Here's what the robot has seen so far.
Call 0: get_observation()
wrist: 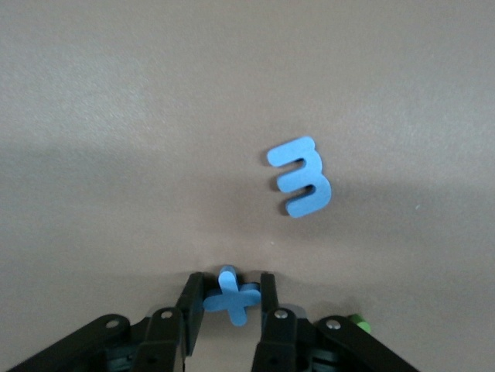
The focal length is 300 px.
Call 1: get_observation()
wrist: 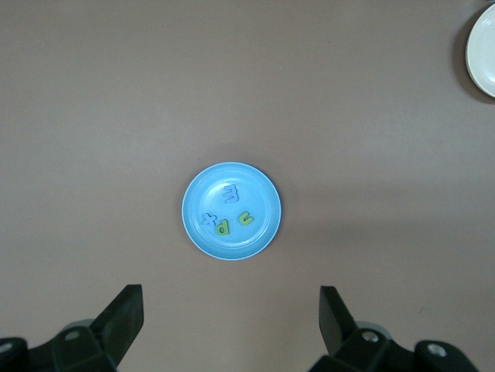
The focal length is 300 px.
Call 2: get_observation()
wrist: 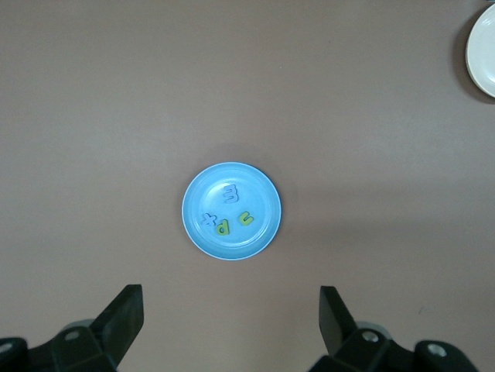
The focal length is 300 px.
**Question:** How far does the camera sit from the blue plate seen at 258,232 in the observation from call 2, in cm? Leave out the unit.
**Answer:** 62.4

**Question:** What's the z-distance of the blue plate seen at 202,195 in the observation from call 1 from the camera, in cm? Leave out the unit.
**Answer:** 62.1

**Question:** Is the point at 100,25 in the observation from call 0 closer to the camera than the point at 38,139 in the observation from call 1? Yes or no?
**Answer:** Yes

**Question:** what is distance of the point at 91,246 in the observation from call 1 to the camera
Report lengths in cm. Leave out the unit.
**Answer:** 63.5

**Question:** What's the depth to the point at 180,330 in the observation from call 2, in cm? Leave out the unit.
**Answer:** 65.1

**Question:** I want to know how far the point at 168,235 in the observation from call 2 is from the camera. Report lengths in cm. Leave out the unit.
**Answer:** 63.4

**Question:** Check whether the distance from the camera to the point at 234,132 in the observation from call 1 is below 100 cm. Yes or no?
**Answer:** Yes

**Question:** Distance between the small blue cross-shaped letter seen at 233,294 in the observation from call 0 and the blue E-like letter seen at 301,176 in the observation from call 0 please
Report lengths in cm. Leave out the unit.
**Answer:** 6.8

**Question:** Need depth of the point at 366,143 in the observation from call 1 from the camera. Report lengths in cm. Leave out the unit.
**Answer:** 62.2

